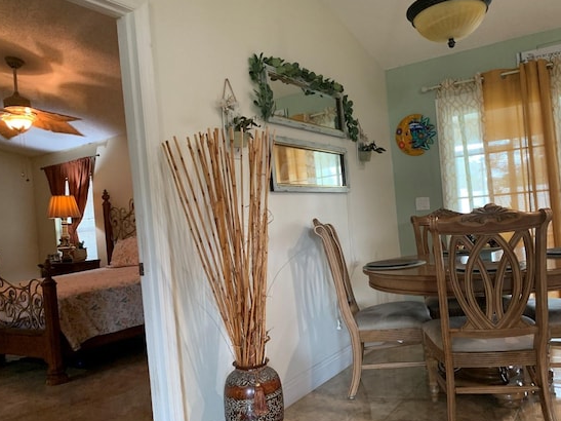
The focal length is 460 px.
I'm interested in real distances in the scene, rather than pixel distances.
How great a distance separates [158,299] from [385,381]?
1580mm

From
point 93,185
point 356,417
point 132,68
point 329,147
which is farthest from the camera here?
point 93,185

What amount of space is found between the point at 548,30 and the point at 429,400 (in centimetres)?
291

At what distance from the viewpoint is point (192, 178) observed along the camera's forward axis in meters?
2.11

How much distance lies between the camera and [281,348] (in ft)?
8.42

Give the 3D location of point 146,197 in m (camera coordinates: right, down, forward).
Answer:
(-0.55, -0.05, 1.94)

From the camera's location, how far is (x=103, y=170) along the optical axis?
6315mm

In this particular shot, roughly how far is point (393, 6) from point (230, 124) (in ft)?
5.93

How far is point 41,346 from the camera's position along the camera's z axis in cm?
348

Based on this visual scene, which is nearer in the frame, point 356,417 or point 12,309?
point 356,417

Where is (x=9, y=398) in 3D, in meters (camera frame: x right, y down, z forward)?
(-1.80, 1.26, 3.14)

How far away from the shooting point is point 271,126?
2689 mm

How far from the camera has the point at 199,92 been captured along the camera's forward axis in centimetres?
222

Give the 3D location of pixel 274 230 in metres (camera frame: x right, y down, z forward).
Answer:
(-0.03, 0.11, 2.59)

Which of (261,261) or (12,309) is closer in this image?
(261,261)

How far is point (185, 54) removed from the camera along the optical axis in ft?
7.16

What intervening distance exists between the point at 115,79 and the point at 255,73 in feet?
7.52

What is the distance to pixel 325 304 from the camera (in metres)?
3.00

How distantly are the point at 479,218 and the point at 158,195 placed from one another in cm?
132

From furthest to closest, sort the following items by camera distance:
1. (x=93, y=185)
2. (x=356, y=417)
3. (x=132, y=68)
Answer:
(x=93, y=185), (x=356, y=417), (x=132, y=68)

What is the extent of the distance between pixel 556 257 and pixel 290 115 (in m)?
1.66

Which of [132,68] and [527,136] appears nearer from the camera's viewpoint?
[132,68]

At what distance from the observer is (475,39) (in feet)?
12.1
